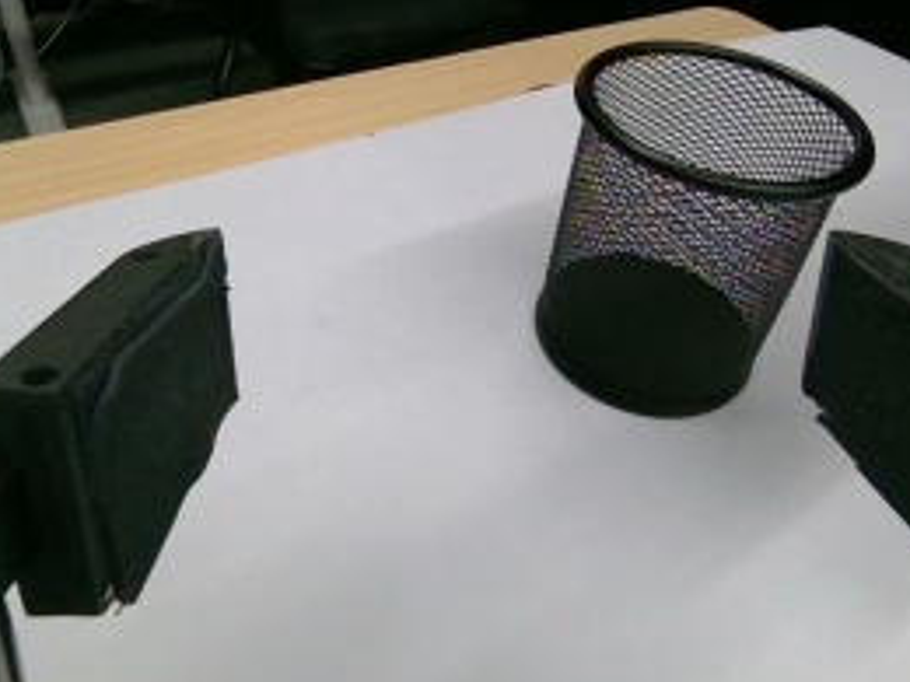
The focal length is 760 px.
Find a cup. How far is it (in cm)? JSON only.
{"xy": [701, 225], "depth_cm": 21.1}
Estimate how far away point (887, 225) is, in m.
0.37
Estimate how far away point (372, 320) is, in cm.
28.5
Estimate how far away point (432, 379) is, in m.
0.27
